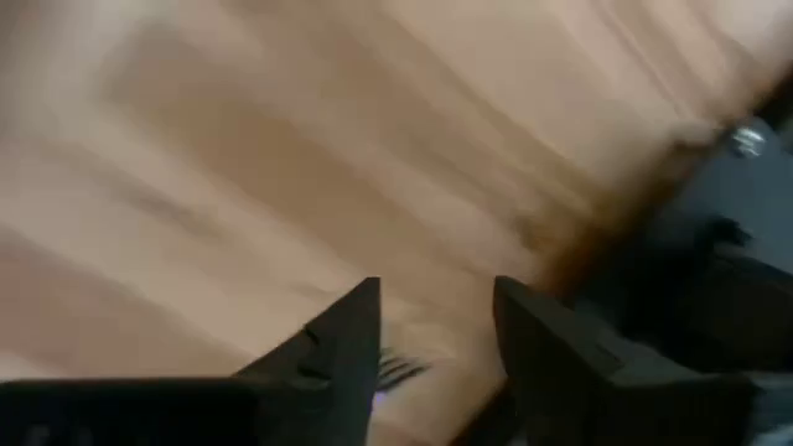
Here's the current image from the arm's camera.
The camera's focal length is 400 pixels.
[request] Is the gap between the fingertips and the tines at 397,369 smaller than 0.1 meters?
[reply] Yep
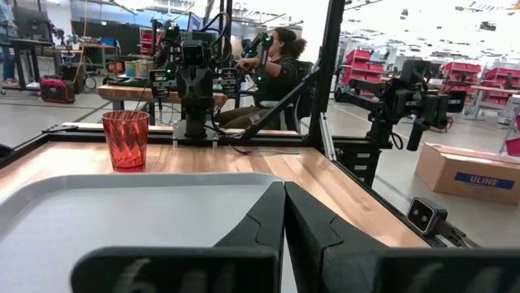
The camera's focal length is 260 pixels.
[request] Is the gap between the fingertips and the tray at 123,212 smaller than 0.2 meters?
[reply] Nope
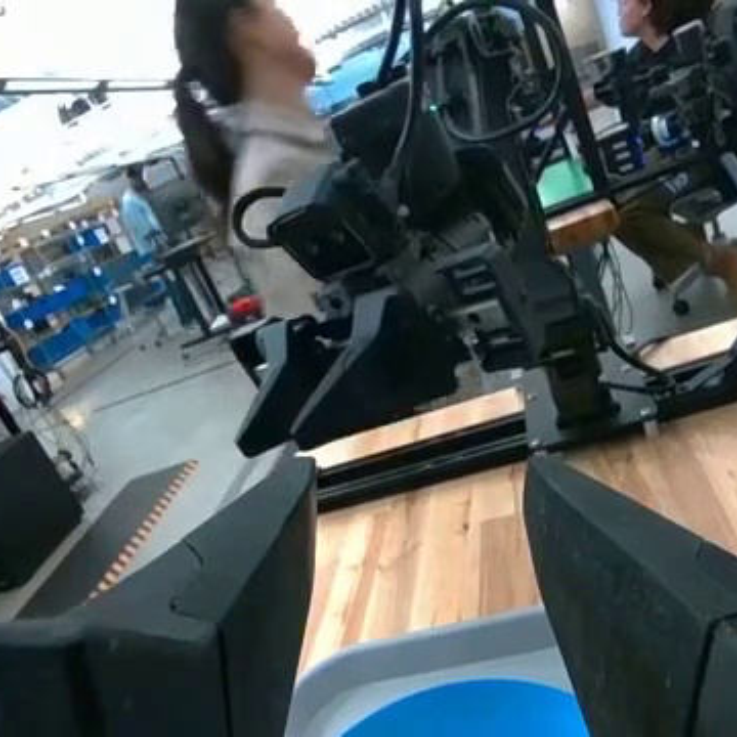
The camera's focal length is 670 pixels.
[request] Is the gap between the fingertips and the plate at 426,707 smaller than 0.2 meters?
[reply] Nope
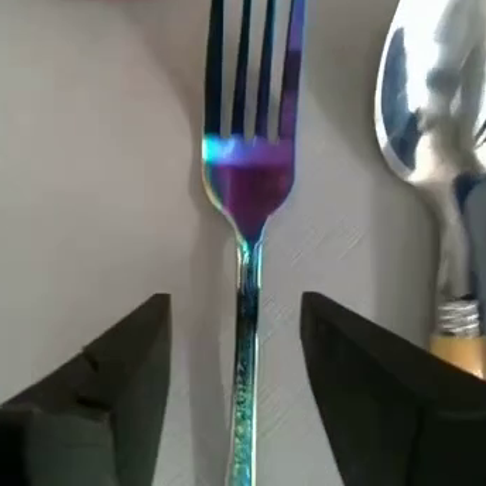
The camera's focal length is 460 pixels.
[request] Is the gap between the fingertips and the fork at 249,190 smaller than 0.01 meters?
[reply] Nope
